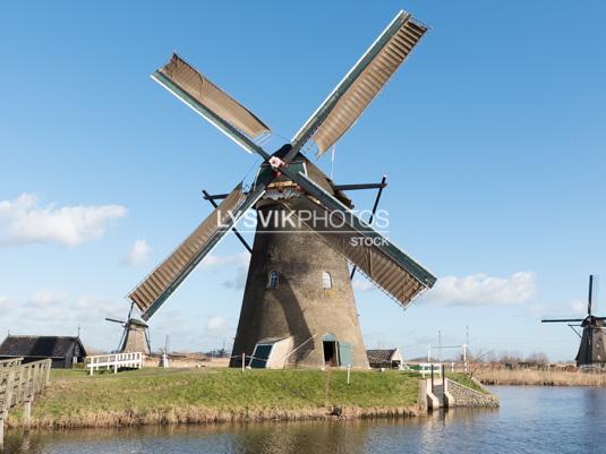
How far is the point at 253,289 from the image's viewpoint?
27.1m

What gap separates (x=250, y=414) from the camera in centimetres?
2140

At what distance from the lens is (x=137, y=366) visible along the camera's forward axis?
98.4 ft

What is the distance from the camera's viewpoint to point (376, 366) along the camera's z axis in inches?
1415

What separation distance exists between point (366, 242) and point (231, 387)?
734cm

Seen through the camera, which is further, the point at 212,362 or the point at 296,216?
the point at 212,362

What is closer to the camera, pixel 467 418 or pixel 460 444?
pixel 460 444

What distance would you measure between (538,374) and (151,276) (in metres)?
34.6

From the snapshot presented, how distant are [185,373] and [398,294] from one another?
845 centimetres

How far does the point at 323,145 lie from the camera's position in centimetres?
2608

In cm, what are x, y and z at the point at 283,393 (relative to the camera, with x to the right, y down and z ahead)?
(-69, 595, 2279)

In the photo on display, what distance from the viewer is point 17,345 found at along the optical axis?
38.5 m

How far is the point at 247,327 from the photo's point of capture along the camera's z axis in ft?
87.9

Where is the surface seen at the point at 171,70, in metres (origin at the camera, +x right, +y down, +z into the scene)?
(-5.34, -6.35, 25.99)

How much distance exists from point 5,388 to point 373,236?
1319 centimetres

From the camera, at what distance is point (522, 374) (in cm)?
4782

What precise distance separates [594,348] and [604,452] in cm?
4575

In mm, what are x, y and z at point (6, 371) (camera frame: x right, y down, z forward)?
(-8205, 4009, 17751)

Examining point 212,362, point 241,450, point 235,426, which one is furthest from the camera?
point 212,362

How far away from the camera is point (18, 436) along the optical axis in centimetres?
1757

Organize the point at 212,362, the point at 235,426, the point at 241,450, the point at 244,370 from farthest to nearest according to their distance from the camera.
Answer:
the point at 212,362 > the point at 244,370 > the point at 235,426 > the point at 241,450

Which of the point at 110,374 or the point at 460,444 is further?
the point at 110,374

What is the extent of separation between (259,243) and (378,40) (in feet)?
32.0
